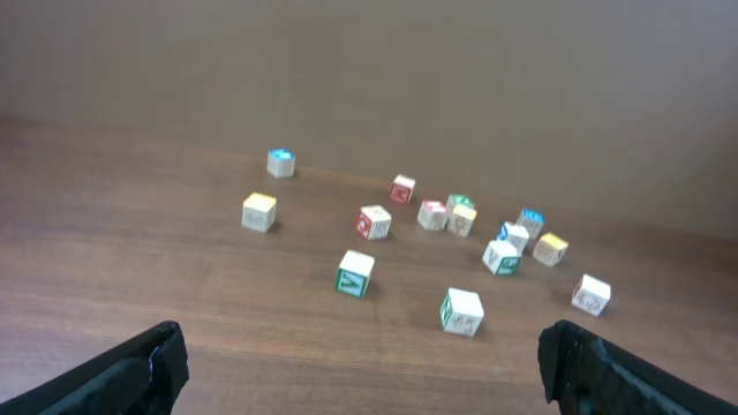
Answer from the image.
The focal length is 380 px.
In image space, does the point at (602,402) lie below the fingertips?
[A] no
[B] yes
B
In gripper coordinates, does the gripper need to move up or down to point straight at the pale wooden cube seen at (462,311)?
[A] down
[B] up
A
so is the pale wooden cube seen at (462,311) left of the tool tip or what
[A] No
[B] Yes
A
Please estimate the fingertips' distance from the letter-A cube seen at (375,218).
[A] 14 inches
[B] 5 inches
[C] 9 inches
A
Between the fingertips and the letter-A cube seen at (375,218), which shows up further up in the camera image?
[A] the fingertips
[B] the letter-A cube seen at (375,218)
B
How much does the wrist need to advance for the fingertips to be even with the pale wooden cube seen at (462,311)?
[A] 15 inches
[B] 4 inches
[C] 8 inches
C
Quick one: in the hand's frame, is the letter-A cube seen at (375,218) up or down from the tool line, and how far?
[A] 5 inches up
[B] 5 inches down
B
